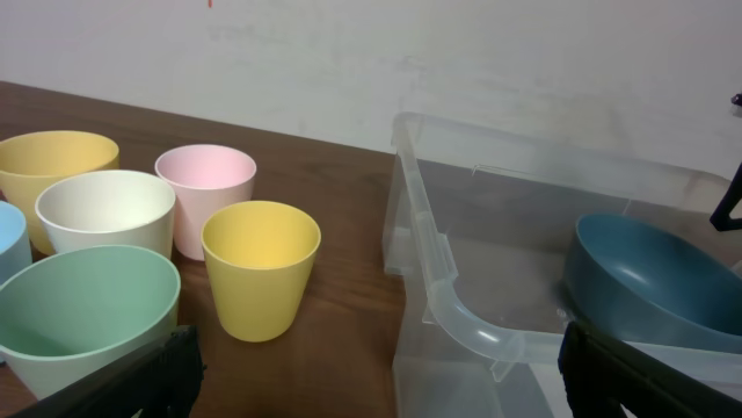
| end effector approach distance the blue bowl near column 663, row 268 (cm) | 26.1 |
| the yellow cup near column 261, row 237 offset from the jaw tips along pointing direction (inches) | 7.2 |
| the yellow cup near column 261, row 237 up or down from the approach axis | down |
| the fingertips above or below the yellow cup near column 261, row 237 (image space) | below |
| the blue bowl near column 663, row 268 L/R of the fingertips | right |
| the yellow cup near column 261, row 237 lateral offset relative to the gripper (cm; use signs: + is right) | -8.7 |
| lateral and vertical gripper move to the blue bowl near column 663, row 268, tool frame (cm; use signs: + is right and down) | 31.0, 16.0 |
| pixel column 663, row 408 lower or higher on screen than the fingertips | lower |
